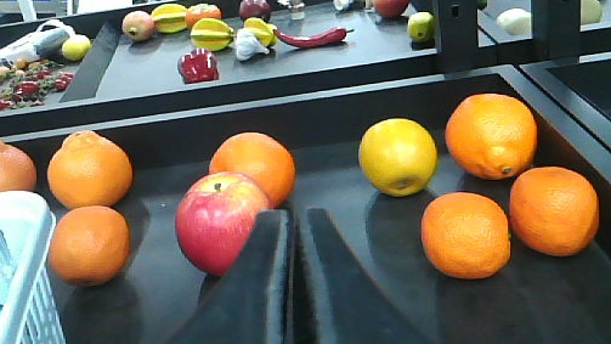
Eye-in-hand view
To help someone find the lemon, should I tell them to look right of the red apple in the image?
yes

If you walked around to the far side and faced the camera, would the lemon be on your left or right relative to the red apple?
left

Sorting the lemon and the red apple by pixel row counted from the top, smallest first, which ends up first in the list: the lemon or the red apple?
the lemon

When a scanner sweeps this picture from top to bottom, does it reach the red apple later than the lemon?
yes

